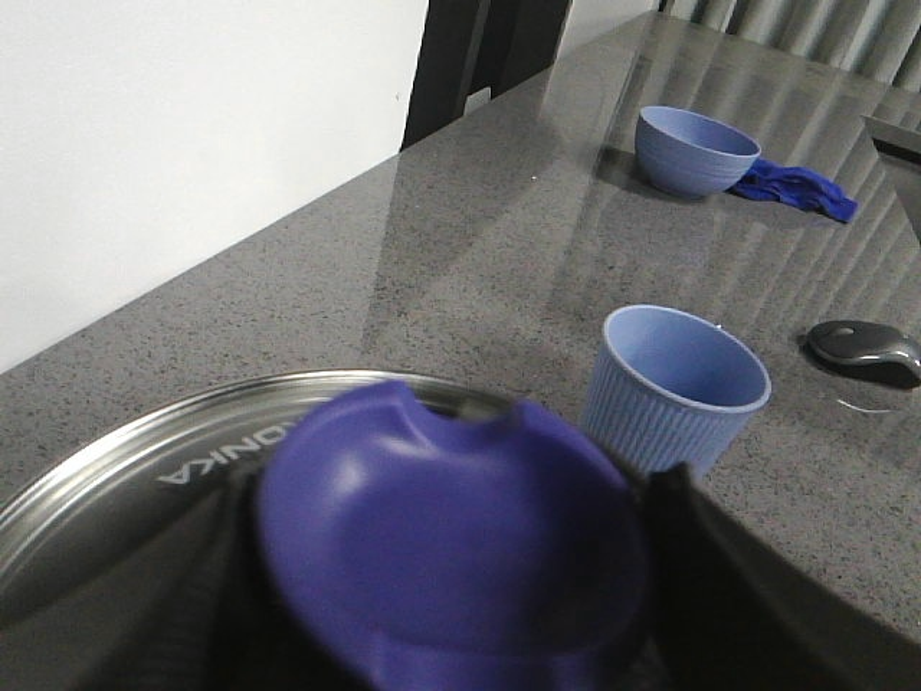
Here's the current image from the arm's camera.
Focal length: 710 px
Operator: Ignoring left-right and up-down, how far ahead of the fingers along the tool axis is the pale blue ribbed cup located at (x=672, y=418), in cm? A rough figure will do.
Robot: 19 centimetres
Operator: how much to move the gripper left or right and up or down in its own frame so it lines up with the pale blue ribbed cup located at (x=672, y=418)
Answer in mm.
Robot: right 101 millimetres and down 88 millimetres
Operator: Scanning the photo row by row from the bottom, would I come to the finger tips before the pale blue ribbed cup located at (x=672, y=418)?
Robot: yes
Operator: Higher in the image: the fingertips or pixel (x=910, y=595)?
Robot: the fingertips
